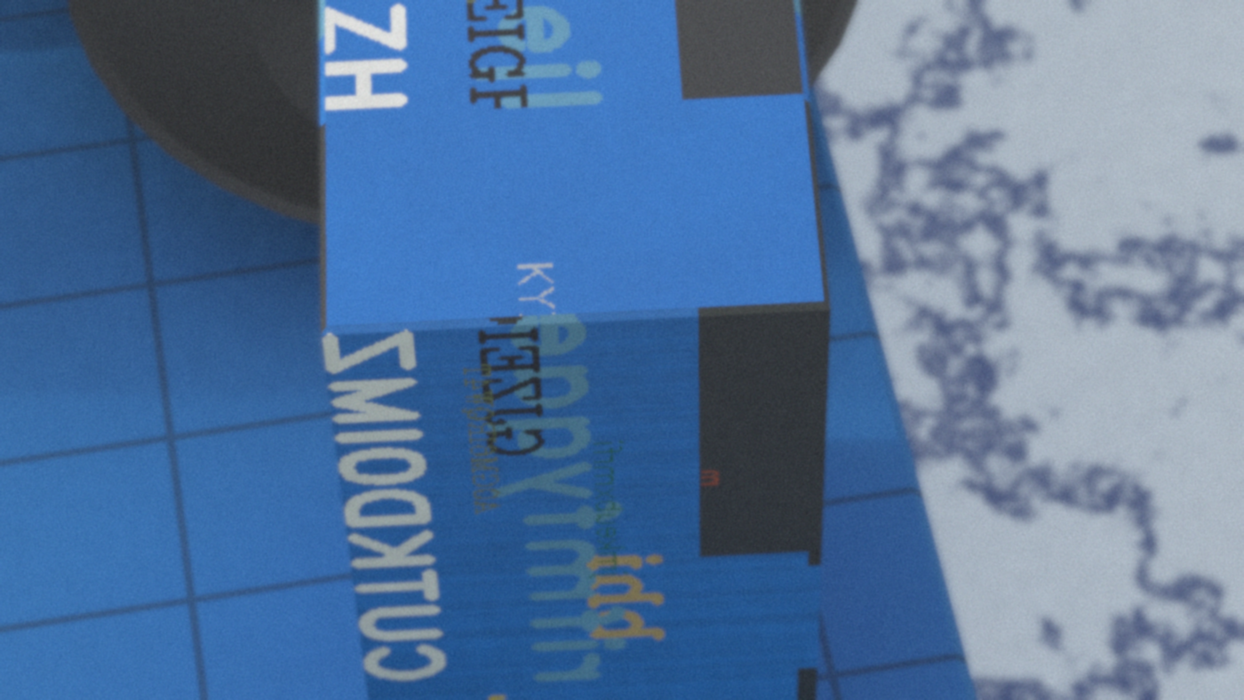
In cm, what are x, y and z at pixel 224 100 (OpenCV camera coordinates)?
(-7.0, -4.4, 70.6)

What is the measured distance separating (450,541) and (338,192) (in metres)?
0.052

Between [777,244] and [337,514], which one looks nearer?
[777,244]

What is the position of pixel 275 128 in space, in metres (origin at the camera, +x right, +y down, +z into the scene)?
(-0.061, -0.039, 0.705)

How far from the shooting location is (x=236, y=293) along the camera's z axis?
69.4cm

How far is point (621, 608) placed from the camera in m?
0.538

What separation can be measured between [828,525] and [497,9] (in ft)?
0.557

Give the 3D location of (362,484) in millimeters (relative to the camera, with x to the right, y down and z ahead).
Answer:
(-33, 17, 512)

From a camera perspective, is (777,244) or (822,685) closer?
(777,244)

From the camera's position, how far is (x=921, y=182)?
5.508 feet

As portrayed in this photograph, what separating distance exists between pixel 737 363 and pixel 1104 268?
1169 millimetres

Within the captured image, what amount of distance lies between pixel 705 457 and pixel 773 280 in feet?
0.104

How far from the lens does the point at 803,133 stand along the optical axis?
1.652 feet

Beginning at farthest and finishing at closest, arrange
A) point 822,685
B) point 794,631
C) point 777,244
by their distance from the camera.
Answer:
point 822,685
point 794,631
point 777,244

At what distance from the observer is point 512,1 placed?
51.8cm

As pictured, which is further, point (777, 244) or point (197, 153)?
point (197, 153)

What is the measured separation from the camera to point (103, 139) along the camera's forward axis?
715 mm

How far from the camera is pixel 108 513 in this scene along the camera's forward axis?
66.6 cm

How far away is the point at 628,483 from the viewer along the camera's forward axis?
1.689 feet

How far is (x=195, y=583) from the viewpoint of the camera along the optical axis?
65.7 cm

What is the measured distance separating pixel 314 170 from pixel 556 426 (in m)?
0.200

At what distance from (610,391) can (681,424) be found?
0.012 m

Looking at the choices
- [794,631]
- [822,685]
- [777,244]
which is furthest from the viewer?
[822,685]
